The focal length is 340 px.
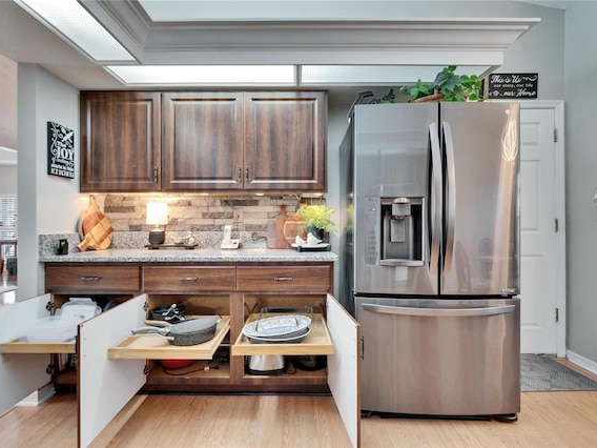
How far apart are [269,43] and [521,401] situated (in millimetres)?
2732

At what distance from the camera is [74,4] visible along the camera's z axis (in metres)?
1.55

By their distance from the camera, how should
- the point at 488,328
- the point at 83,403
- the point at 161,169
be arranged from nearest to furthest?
the point at 83,403
the point at 488,328
the point at 161,169

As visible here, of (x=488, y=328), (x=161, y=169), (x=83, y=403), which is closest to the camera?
(x=83, y=403)

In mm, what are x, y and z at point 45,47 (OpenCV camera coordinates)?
(-1477, -1029, 1984)

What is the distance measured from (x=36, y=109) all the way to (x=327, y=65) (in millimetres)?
1869

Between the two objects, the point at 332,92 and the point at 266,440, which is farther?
the point at 332,92

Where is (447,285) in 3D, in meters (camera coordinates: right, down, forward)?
(0.84, 0.35, 1.93)

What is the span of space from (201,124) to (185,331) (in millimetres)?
1453

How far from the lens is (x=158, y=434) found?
1838 millimetres

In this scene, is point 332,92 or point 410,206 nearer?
point 410,206

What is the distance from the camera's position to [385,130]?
1952 mm

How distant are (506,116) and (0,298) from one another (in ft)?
10.2

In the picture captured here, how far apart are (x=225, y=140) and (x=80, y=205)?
1.19 meters

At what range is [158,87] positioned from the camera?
2424 millimetres

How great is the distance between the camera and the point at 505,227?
192cm

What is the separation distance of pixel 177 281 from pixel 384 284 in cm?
128

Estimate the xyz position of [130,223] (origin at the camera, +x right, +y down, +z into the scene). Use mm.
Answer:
(-1353, -4, 2746)

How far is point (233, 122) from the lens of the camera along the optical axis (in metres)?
2.46

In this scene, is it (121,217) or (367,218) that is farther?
(121,217)

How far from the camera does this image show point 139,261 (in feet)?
7.14

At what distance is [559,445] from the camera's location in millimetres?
1777

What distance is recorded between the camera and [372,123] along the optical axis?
1957 mm
